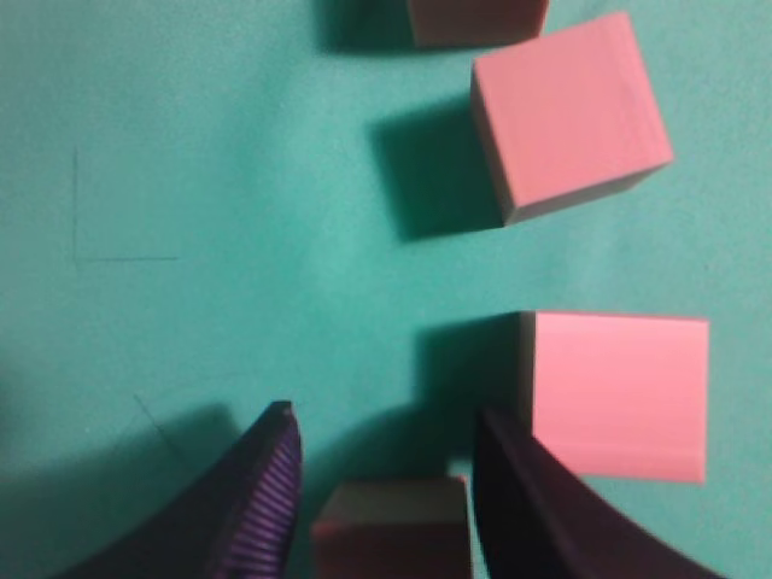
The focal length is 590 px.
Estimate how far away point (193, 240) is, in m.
0.15
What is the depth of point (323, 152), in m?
0.15
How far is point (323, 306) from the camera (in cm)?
14.5
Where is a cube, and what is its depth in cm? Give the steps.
Pixel: (393, 524)
Edge pixels: (313, 536), (468, 526)
Apparent span = √((468 - 313)² + (536 - 526)²) = 155 px
Real span ≈ 2.8 cm
Distance = focal length · real span / apparent span = 590 · 2.8 / 155 = 10.7 cm
